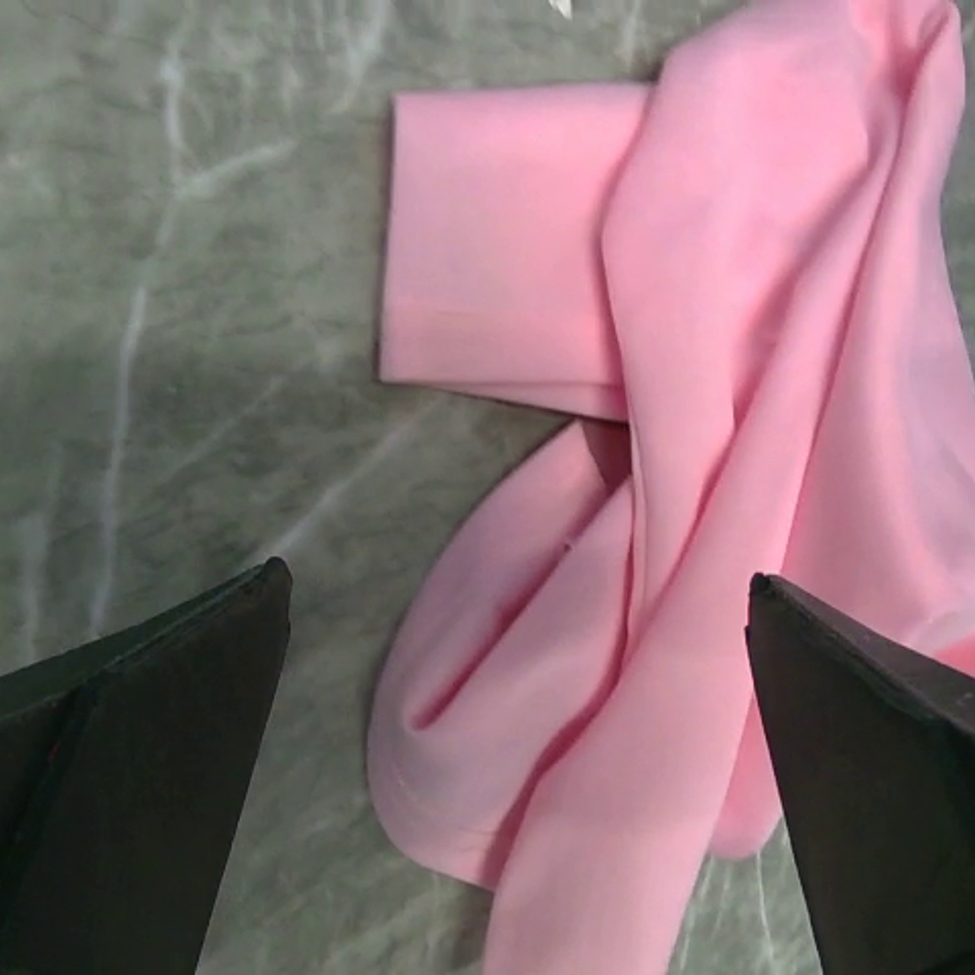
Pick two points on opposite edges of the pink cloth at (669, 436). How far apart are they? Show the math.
True size ~ 22.2 cm
Edges: (611, 87), (739, 856)
Size in pixels = sqrt((739 - 611)**2 + (856 - 87)**2) = 780 px
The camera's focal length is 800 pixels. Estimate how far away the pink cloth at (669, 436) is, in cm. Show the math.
Depth = focal length * true size / size in pixels = 800 * 22.2 / 780 = 22.8 cm
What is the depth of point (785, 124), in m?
0.230
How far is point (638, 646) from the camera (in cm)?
20.2
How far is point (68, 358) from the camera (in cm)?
15.4
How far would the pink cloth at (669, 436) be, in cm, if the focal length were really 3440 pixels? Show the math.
Depth = focal length * true size / size in pixels = 3440 * 22.2 / 780 = 97.9 cm
